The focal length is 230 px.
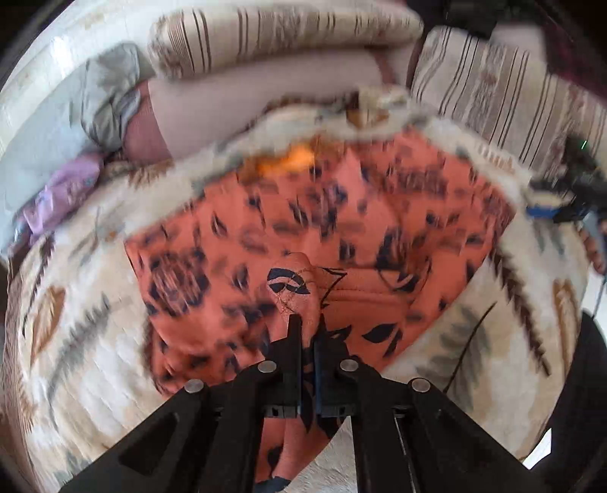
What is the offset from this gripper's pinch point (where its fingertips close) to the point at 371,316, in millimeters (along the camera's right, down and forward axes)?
(53, 8, 39)

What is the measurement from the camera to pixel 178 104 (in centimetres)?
36.8

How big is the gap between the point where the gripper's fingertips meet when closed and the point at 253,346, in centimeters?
6.3

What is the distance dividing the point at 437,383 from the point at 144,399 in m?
0.262

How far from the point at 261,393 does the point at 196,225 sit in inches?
8.97

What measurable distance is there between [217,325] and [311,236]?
0.403ft

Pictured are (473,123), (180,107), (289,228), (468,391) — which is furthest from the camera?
(473,123)

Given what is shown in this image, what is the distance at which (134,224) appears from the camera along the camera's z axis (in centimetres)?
29.6

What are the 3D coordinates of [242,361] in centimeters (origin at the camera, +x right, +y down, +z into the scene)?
(-4.5, 7.7, 16.1)

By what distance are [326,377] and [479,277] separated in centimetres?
22.9

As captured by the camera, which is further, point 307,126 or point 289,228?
point 307,126

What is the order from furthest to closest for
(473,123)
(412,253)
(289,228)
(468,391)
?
(473,123)
(289,228)
(412,253)
(468,391)

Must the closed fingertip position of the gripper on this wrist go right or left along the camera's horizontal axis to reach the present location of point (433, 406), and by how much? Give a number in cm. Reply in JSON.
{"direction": "right", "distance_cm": 4.1}

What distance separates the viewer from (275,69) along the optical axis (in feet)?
1.337

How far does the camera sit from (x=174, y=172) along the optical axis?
378mm

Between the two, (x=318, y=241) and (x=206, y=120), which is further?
(x=206, y=120)

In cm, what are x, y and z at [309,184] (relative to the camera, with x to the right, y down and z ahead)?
(0.8, -9.3, 27.6)

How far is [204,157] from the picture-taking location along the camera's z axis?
0.398m

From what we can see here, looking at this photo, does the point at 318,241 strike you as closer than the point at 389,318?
No

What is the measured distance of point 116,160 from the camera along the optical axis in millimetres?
361

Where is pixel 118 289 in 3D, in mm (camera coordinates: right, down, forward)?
(-234, 38, 227)

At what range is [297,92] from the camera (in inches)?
17.74

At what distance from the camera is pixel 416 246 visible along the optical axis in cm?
21.3

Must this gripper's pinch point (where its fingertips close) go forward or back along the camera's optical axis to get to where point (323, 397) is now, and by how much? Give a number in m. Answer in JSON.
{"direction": "back", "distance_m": 0.062}

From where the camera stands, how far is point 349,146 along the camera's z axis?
13.43 inches

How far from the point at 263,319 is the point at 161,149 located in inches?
18.16

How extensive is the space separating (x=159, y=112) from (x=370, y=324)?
0.555 m
